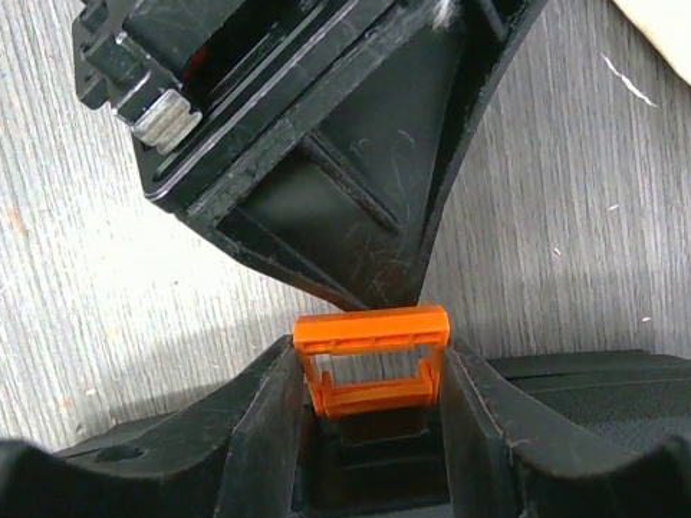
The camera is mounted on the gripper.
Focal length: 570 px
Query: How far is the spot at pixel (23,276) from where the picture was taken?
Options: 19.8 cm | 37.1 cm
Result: 19.8 cm
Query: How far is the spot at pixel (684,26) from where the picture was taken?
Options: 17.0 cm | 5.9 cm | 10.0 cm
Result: 17.0 cm
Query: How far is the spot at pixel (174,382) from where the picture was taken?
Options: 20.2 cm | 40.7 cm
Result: 20.2 cm
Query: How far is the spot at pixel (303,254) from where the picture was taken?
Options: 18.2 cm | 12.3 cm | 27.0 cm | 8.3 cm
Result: 12.3 cm
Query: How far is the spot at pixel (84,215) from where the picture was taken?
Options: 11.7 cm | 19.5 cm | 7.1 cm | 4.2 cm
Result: 19.5 cm
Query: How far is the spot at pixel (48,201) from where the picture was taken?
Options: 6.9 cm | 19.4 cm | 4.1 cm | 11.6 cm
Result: 19.4 cm
